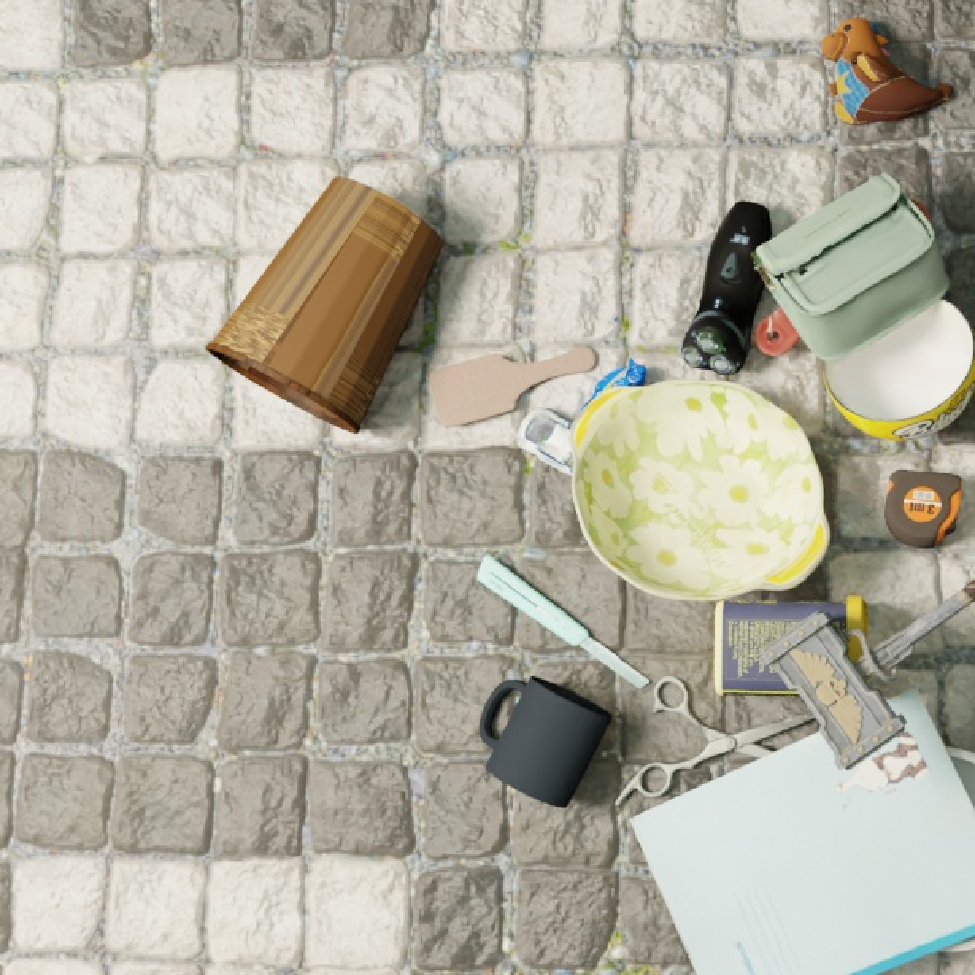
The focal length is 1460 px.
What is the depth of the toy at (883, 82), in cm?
117.7
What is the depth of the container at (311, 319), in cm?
115.6
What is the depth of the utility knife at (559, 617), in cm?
116.2
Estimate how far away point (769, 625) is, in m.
1.043
